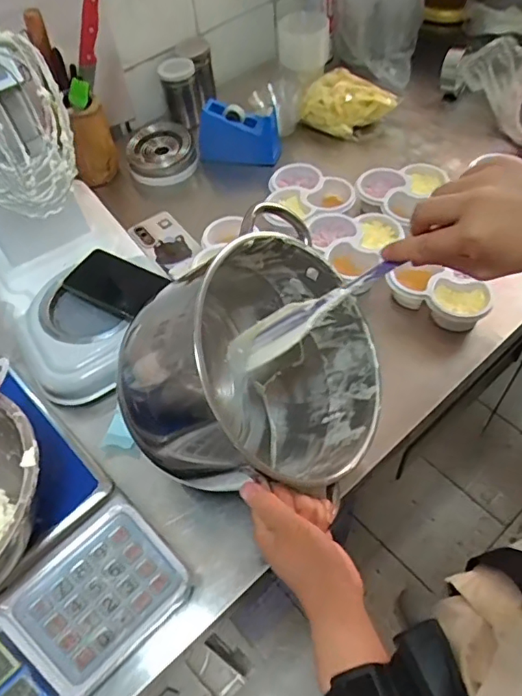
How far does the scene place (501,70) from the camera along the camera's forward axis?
930 millimetres

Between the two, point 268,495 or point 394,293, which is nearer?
point 268,495

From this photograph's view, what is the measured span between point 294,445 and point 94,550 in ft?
0.768

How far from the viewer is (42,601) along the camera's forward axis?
1.525 feet

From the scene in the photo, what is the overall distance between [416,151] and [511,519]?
90.7cm

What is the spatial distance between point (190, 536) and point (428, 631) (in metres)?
0.285

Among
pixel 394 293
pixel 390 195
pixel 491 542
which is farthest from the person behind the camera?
pixel 491 542

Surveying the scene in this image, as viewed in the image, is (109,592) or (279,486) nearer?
(279,486)

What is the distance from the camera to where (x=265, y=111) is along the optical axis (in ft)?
2.996

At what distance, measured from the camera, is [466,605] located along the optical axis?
0.422 m

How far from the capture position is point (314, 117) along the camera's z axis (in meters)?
0.942

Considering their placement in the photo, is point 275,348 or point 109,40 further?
point 109,40

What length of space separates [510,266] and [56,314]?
569mm

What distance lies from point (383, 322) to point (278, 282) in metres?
0.212

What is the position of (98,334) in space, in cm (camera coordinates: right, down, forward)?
(-21.3, -1.8, 69.6)

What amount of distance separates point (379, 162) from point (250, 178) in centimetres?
23.2

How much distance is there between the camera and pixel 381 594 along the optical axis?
121.4 centimetres

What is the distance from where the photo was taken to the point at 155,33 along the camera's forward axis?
3.423ft

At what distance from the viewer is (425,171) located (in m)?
0.848

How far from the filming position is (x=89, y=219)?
0.780m

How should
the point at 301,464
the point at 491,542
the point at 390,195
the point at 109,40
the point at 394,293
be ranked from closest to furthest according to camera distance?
the point at 301,464 → the point at 394,293 → the point at 390,195 → the point at 109,40 → the point at 491,542

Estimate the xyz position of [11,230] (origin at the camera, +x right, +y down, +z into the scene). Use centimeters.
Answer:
(-34.6, -16.3, 73.5)

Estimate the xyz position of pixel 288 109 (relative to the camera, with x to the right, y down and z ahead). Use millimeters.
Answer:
(48, -423, 940)
